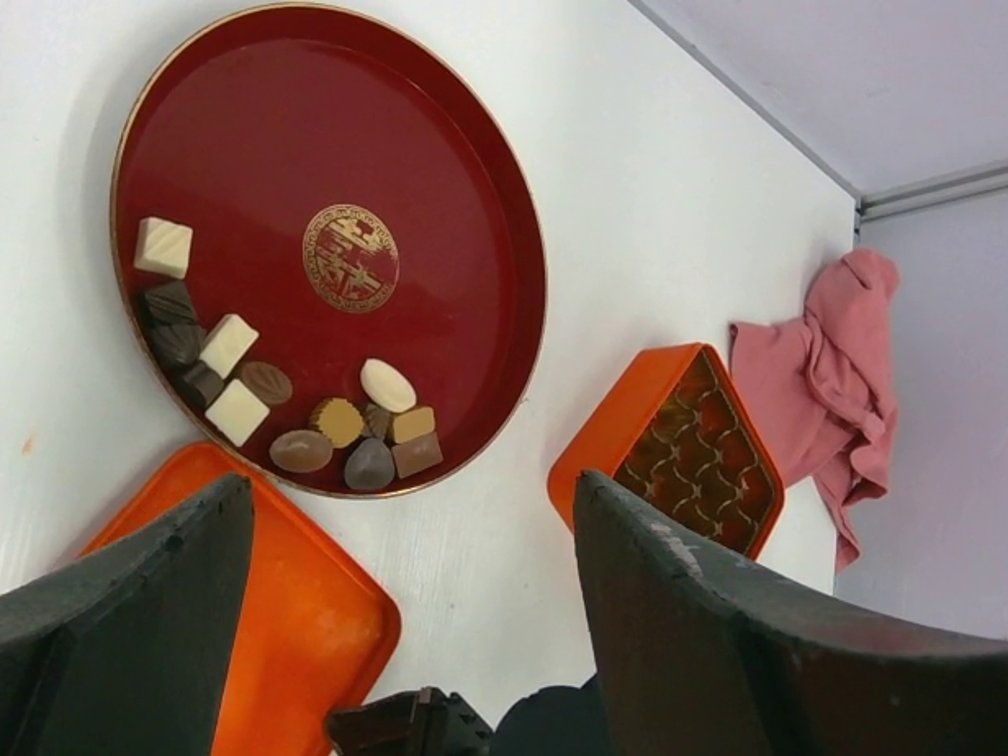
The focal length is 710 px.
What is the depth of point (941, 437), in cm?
82.3
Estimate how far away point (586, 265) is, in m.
0.588
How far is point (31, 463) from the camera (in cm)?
34.6
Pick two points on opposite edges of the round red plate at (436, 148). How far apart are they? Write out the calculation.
Actual span ~ 29.9 cm
Edges: (173, 57), (494, 435)
Span in the image = sqrt((494 - 173)**2 + (435 - 57)**2) = 496 px
